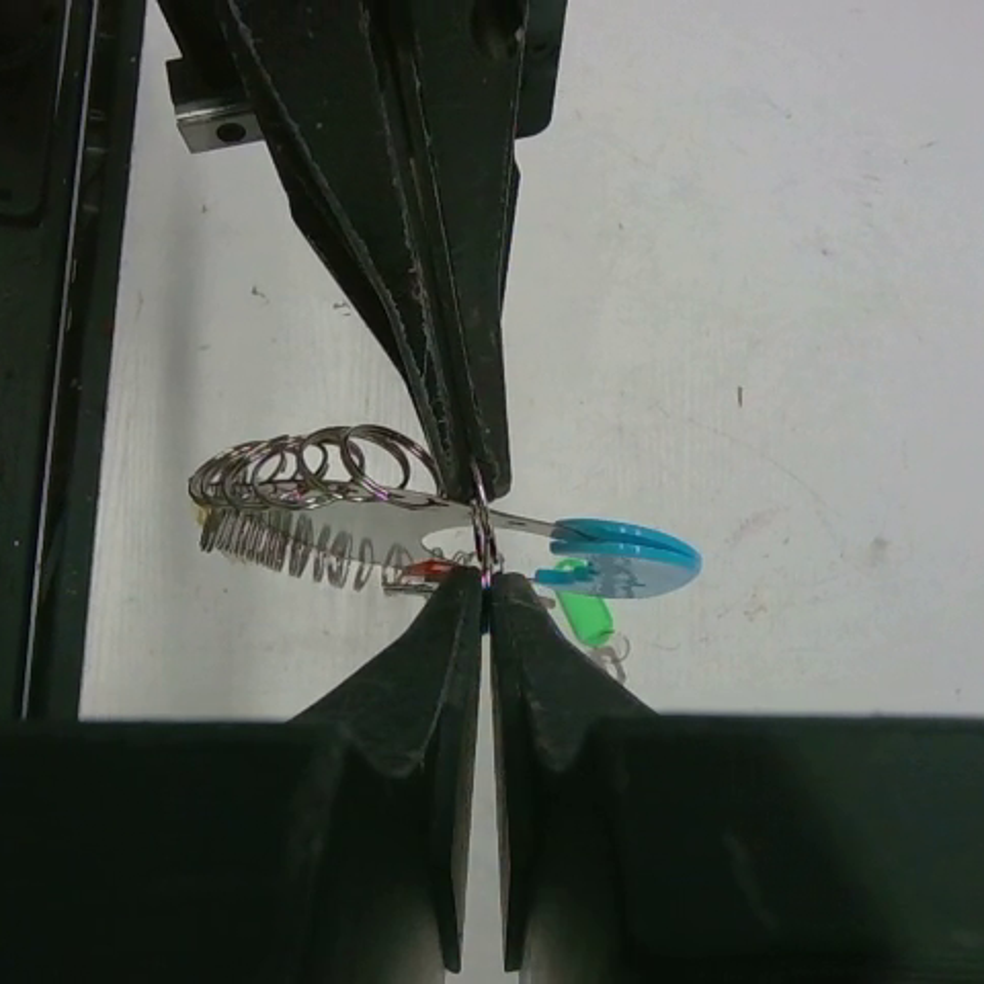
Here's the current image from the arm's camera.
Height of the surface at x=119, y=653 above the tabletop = 0.000 m
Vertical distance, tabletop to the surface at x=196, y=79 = 0.254 m
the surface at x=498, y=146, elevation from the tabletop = 0.300 m
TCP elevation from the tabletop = 0.264 m
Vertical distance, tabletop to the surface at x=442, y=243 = 0.291 m
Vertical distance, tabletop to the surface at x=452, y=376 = 0.276 m
